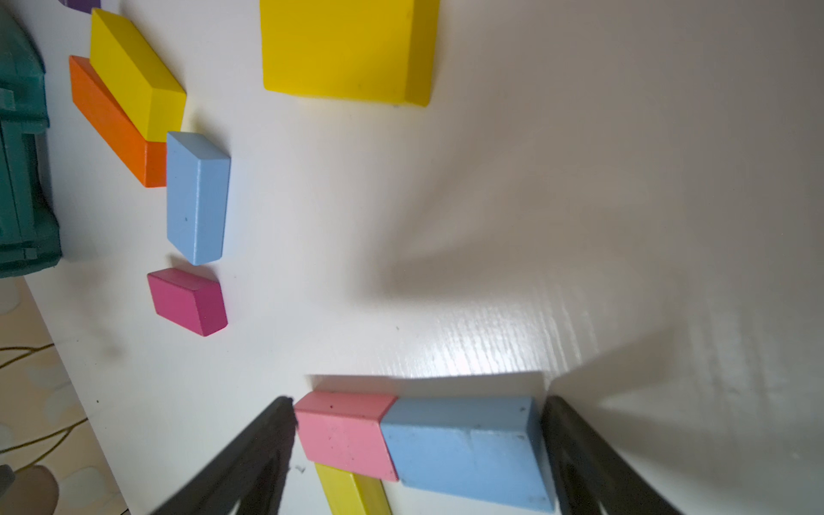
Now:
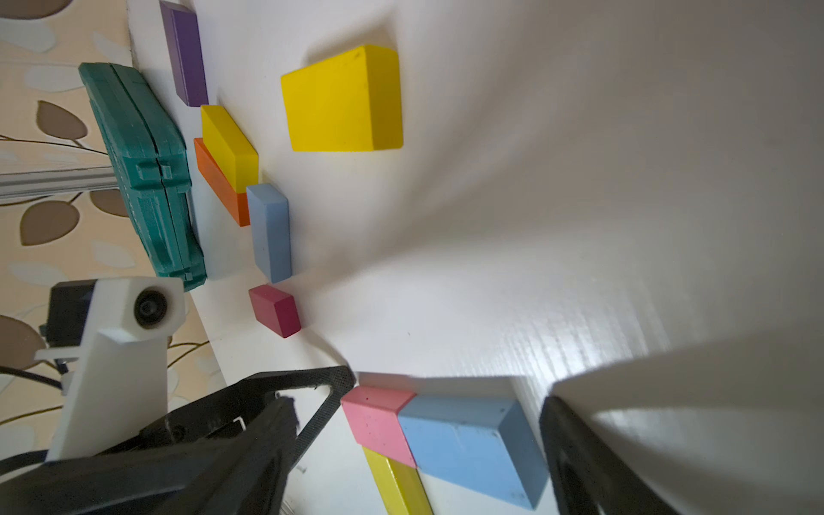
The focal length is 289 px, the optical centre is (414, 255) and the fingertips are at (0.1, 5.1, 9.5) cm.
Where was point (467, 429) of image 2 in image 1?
[483, 434]
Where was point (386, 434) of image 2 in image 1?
[359, 446]
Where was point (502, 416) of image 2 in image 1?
[525, 415]
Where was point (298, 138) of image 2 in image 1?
[276, 73]
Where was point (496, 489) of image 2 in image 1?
[509, 496]
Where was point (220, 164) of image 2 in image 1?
[121, 97]
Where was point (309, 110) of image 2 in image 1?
[304, 38]
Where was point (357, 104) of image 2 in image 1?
[393, 37]
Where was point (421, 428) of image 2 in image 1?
[415, 437]
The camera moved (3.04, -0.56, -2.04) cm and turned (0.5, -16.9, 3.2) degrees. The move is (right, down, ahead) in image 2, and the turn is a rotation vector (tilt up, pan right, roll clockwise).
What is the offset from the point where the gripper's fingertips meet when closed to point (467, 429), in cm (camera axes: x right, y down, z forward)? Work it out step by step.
In image 1: (483, 434)
Lens distortion: small
With the camera's turn undone = (483, 434) rotated by (-0.5, 16.9, -3.2) degrees = (596, 454)
Disparity in x = 596 - 467 = 129 px
Pixels from centre = 596 - 414 = 182 px
Depth = (focal length * move right - pixels from centre * move ahead) / disparity = (289 * 3.04 - 182 * (-2.04)) / 129 = (878.56 - (-371.28)) / 129 = 1249.84 / 129 = 9.7 cm
Right of the camera: about 1.8 cm
Down from the camera: about 5.5 cm
From the fingertips = (right, down, depth) - fingertips = (1.8, 5.5, 9.7) - (0.1, 5.1, 9.5) = (1.7, 0.4, 0.2) cm
Between the fingers? yes
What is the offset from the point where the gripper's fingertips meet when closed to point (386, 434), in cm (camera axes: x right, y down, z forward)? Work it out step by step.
In image 1: (359, 446)
Lens distortion: small
With the camera's turn undone = (359, 446) rotated by (-0.5, 16.9, -3.2) degrees = (456, 449)
Disparity in x = 456 - 386 = 70 px
Pixels from centre = 456 - 414 = 42 px
Depth = (focal length * move right - pixels from centre * move ahead) / disparity = (289 * 3.04 - 42 * (-2.04)) / 70 = (878.56 - (-85.68)) / 70 = 964.24 / 70 = 13.8 cm
Right of the camera: about -1.3 cm
Down from the camera: about 8.0 cm
From the fingertips = (right, down, depth) - fingertips = (-1.3, 8.0, 13.8) - (0.1, 5.1, 9.5) = (-1.4, 2.9, 4.3) cm
Between the fingers? no
